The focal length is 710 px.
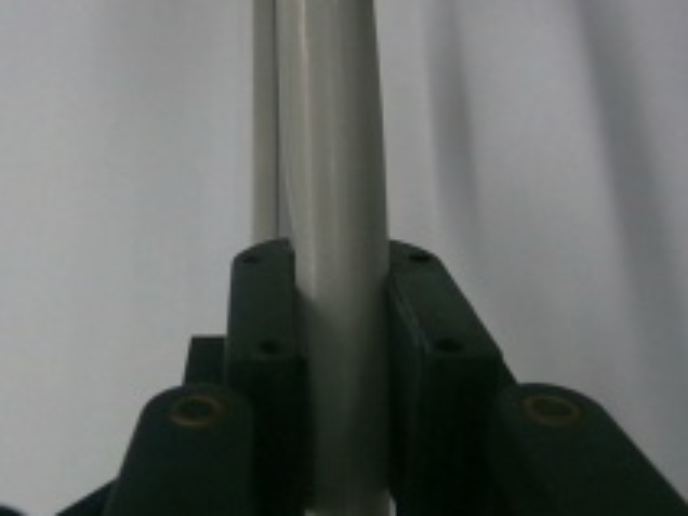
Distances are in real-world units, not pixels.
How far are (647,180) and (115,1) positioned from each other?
0.211 meters

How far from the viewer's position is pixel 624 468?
65mm

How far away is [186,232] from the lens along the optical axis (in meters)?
0.214

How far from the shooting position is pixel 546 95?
0.540 ft

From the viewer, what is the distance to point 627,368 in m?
0.141

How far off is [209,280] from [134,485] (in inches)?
5.76

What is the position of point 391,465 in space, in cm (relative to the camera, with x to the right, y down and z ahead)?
(0.6, 2.6, 8.8)

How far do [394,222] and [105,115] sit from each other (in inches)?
5.24

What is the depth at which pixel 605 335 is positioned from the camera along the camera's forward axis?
0.145m

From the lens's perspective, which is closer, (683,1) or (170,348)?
(683,1)

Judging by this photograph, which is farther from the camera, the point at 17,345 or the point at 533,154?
the point at 17,345

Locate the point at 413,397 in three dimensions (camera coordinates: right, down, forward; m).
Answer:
(0.008, 0.015, 0.080)

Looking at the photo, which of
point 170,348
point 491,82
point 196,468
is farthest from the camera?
point 170,348

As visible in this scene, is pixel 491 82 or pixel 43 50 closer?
pixel 491 82

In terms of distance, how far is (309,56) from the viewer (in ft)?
0.313

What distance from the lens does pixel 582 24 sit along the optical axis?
16.5 centimetres

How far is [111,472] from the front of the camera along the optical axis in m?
0.204

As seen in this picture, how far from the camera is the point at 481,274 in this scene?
161 millimetres

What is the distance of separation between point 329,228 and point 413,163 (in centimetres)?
8.8

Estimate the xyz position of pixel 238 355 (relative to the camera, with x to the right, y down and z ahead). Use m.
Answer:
(-0.012, 0.011, 0.077)

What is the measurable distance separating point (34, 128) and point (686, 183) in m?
0.237

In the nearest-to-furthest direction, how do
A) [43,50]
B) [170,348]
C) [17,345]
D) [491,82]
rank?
[491,82], [170,348], [17,345], [43,50]
